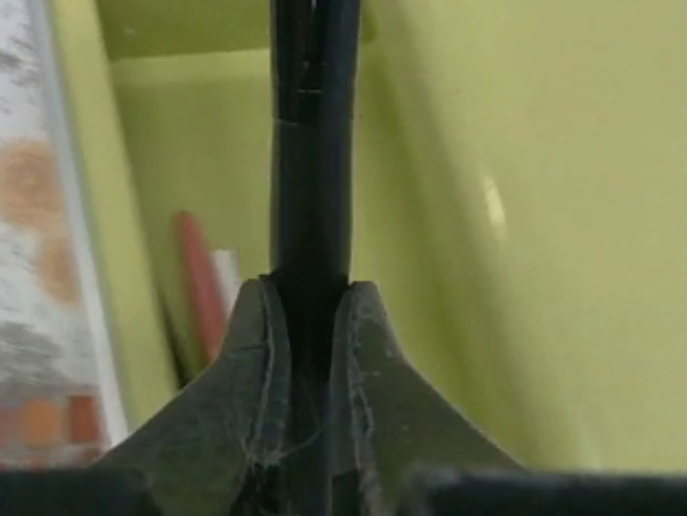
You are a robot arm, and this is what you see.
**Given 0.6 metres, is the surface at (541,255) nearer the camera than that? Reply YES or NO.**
YES

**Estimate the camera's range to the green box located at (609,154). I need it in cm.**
28.7 centimetres from the camera.

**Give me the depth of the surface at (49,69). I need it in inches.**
Approximately 11.2 inches.

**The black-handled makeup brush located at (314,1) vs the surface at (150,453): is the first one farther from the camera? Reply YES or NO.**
YES

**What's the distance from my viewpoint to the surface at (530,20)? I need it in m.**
It's about 0.294 metres away.

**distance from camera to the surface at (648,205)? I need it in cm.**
28.6 centimetres from the camera.

